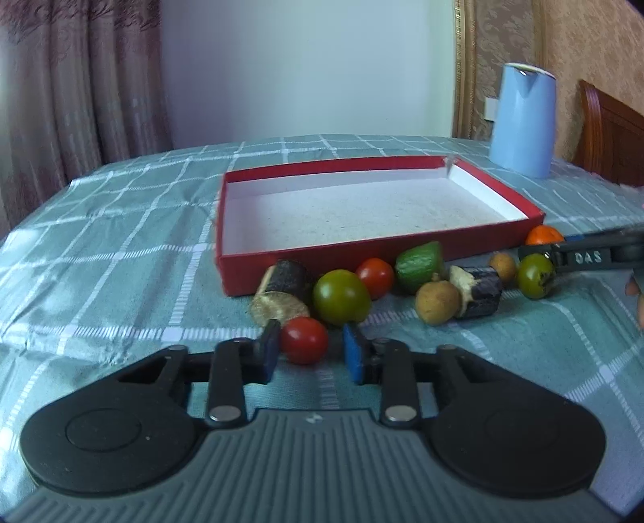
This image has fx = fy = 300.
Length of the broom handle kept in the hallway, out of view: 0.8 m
Range to the small red tomato at 304,340, in cm? 14.4 cm
Which is the far one, pixel 194,179 or pixel 345,279? Pixel 194,179
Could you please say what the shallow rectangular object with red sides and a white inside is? It is an open box or tray, lying on the table.
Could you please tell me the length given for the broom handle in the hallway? The length given for the broom handle is 0.8 m.
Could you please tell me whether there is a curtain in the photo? Yes, there is.
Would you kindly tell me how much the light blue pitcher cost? I'm sorry, but I can't tell its price from the photo.
